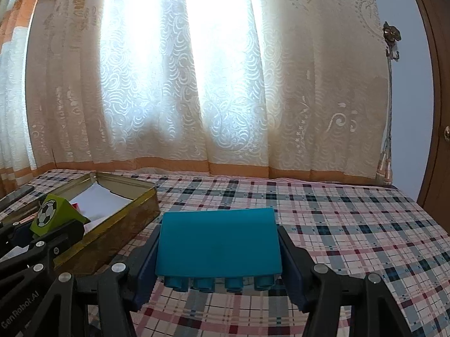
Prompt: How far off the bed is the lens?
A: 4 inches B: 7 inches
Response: B

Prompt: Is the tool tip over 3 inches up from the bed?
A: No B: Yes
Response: B

